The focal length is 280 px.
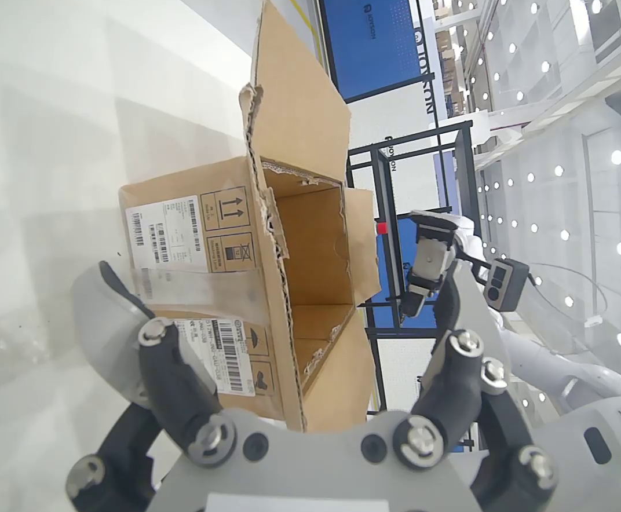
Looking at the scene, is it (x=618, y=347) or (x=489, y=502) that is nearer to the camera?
(x=489, y=502)

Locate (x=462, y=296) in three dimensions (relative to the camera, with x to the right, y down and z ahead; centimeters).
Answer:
(5.7, 1.5, 10.1)

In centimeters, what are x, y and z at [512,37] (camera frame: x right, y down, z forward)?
(329.6, -355.2, 410.7)

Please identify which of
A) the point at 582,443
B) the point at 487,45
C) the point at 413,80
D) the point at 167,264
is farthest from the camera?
the point at 487,45

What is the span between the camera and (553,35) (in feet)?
11.24

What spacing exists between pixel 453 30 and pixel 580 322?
5.43 m

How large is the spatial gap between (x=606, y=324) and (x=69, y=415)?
605.2 cm

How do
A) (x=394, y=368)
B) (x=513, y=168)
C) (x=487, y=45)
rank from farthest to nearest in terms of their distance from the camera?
1. (x=513, y=168)
2. (x=487, y=45)
3. (x=394, y=368)

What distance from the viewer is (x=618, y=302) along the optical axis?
3667 millimetres

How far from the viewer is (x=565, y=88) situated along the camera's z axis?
3.56 m

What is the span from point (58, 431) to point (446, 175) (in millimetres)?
3334

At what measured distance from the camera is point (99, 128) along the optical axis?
266 millimetres

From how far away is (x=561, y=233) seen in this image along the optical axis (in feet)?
14.59

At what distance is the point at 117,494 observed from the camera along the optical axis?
0.07 m

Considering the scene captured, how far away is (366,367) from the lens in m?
0.46

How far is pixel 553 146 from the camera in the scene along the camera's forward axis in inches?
171.34

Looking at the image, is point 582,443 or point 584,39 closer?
point 582,443

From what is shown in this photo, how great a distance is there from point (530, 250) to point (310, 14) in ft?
18.00

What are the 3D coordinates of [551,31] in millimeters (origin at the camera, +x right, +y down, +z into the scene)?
(3380, -3154, 3437)

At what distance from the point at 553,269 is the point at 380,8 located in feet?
16.33

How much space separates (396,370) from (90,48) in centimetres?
360.5

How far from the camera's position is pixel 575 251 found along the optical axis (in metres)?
4.22
